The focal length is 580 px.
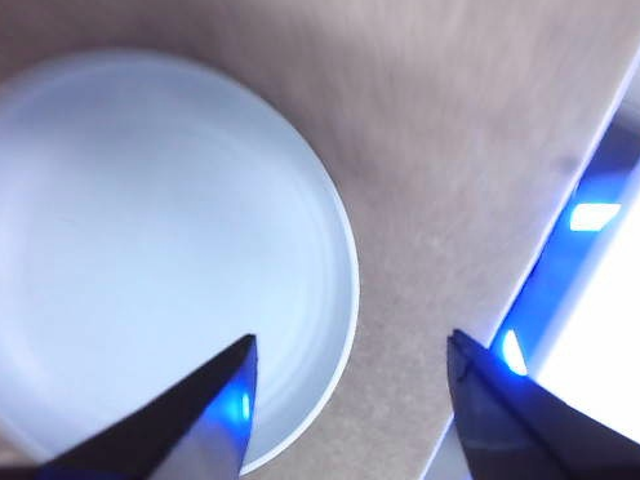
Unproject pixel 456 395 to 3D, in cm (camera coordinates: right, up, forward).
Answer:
(2.6, -3.0, 11.2)

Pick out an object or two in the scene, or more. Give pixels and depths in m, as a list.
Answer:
- plate (124, 244): 0.294 m

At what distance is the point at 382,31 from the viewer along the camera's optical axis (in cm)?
26.8

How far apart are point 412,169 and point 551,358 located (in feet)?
0.368

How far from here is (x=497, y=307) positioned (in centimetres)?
28.0

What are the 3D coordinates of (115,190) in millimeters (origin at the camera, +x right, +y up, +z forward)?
(-99, 24, 291)

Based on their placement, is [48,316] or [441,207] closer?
[441,207]

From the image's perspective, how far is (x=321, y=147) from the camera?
28.0 cm

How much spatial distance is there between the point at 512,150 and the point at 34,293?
0.245m

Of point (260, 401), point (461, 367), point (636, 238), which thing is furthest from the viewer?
point (260, 401)

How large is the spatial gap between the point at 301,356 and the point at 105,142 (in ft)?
0.458

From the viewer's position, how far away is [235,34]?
0.277 meters

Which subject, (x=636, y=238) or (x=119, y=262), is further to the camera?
(x=119, y=262)

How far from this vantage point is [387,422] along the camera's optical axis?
0.089 metres

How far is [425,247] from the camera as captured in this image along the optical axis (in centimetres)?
28.2

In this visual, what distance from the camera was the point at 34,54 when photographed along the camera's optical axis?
0.292m

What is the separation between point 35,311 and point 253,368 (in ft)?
0.757

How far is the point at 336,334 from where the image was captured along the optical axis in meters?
0.284
